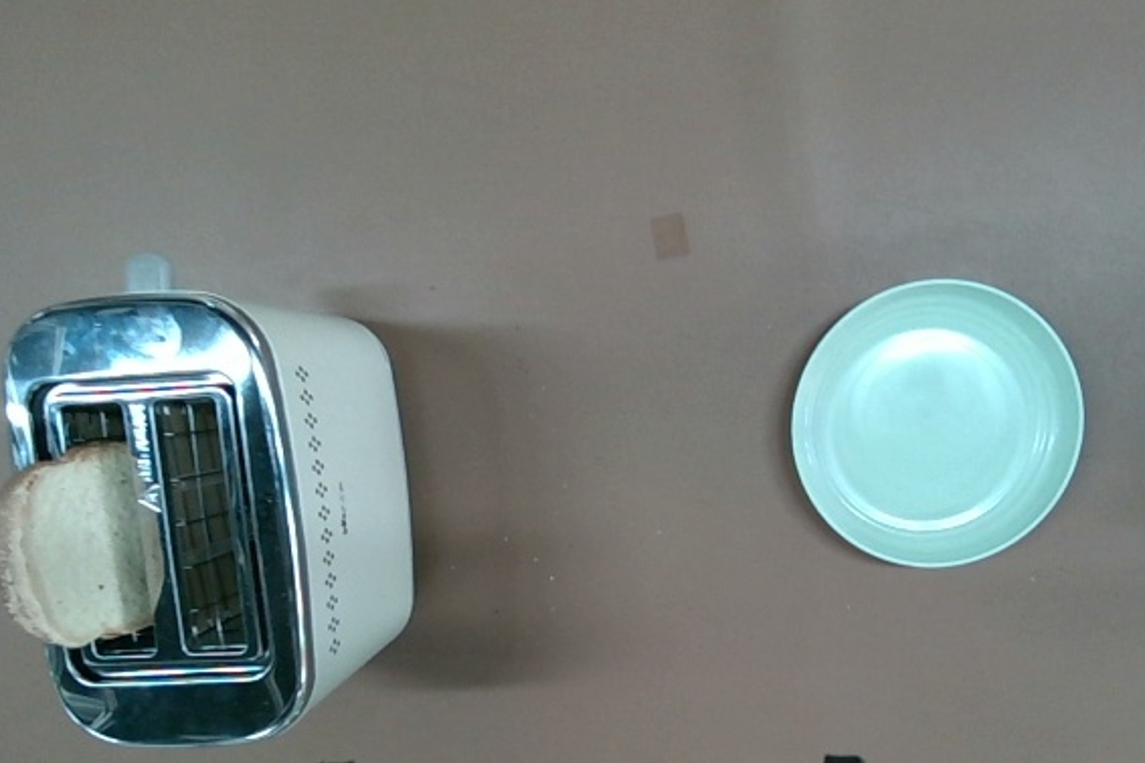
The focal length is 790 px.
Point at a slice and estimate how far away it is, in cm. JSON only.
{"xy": [75, 541], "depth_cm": 39.8}
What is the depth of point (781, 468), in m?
0.573
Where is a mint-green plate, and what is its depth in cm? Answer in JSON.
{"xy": [937, 409], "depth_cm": 55.7}
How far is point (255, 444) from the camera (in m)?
0.406
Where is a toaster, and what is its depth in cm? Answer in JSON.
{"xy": [255, 411], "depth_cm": 40.4}
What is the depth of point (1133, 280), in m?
0.540
